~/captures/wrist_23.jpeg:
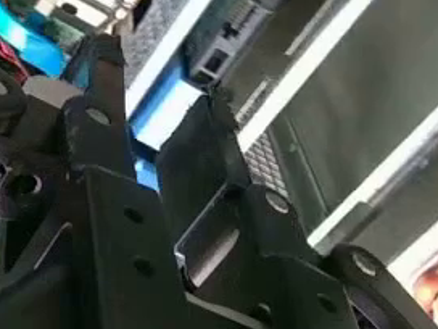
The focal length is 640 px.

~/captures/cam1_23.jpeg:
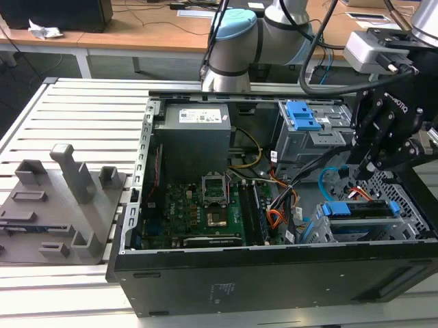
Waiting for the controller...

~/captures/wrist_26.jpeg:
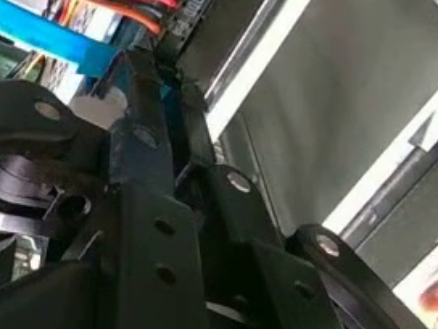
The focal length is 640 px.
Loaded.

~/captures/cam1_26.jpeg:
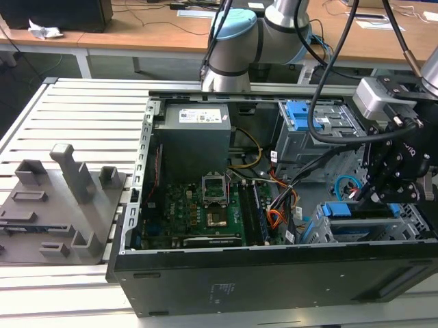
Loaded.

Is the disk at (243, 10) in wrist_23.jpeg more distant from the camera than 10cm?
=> yes
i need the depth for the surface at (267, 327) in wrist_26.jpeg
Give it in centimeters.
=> Measured from the camera, the surface at (267, 327) in wrist_26.jpeg is 9.3cm away.
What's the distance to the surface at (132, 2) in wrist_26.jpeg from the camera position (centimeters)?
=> From the look of it, the surface at (132, 2) in wrist_26.jpeg is 14.8cm from the camera.
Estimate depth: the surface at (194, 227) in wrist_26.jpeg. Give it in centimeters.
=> From where the picture was taken, the surface at (194, 227) in wrist_26.jpeg is about 9.7cm away.
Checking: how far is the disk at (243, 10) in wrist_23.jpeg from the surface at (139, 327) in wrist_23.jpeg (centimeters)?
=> The distance from the disk at (243, 10) in wrist_23.jpeg to the surface at (139, 327) in wrist_23.jpeg is 14.2cm.
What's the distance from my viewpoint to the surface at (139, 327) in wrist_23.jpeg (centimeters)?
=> Measured from the camera, the surface at (139, 327) in wrist_23.jpeg is 7.2cm away.
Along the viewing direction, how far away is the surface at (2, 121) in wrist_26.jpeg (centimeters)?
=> From where the picture was taken, the surface at (2, 121) in wrist_26.jpeg is about 9.8cm away.
